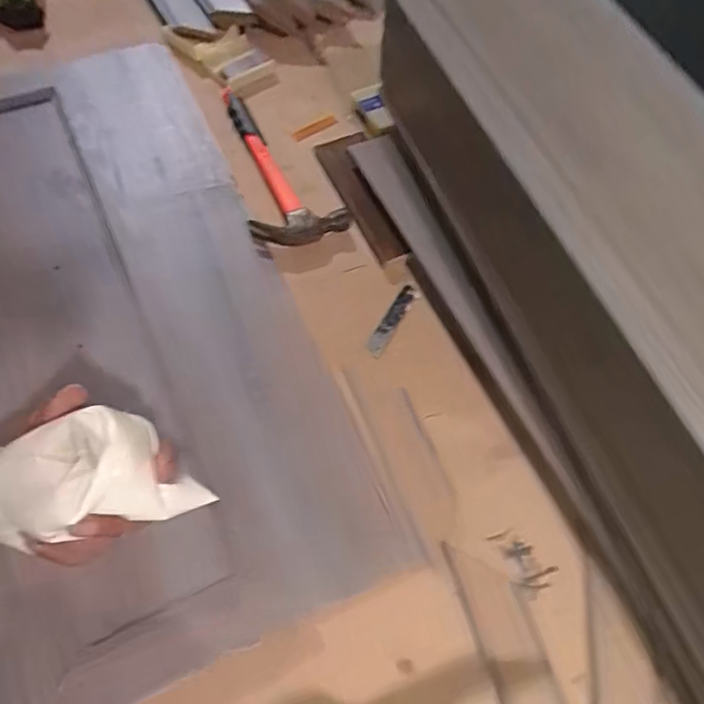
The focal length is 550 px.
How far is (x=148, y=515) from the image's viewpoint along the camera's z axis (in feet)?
1.05

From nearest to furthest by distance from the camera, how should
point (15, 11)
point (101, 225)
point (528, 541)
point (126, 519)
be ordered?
1. point (126, 519)
2. point (528, 541)
3. point (101, 225)
4. point (15, 11)

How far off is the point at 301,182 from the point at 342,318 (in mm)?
186

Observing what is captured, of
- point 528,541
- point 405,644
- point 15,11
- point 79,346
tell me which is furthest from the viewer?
point 15,11

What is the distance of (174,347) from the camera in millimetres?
520

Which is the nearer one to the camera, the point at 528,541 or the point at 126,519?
the point at 126,519

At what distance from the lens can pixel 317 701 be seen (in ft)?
1.31

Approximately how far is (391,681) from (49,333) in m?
0.41

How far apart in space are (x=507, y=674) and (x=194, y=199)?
20.58 inches

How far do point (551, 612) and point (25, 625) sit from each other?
1.314 feet

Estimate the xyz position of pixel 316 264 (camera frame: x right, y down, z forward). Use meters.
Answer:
(-0.037, -0.091, 0.581)

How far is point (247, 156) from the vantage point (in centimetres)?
64.6

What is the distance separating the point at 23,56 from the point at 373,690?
0.80 metres

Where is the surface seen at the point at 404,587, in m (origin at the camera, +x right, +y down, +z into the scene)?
(0.041, 0.187, 0.439)

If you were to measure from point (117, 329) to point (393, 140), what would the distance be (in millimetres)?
359

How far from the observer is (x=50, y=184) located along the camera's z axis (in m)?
0.58

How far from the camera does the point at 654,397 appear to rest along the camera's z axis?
51.1 cm

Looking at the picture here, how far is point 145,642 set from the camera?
400 millimetres

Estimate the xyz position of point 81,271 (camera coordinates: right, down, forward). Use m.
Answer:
(-0.269, -0.080, 0.552)

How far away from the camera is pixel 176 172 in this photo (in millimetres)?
612

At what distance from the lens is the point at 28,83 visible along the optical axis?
2.163 feet

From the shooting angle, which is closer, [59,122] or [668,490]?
[668,490]

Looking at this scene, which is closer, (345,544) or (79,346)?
(345,544)
